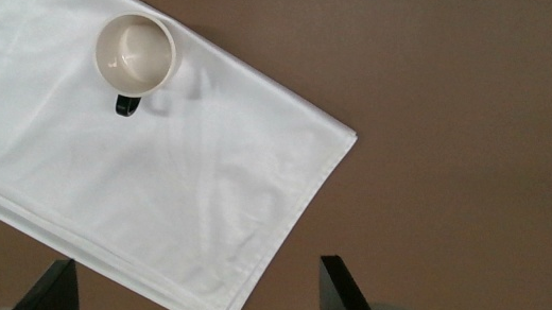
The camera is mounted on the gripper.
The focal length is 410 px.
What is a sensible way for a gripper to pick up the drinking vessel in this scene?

Grip it gently by its handle or rim and lift it straight up so the cloth isn't dragged.

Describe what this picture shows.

A white mug with a black handle sits on a folded white cloth spread over a plain brown surface, with the dark tips of a gripper at the bottom edge.

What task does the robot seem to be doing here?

Possibly reaching for the mug or cloth

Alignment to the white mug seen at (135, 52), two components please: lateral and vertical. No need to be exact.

4 inches to the left, 4 inches up

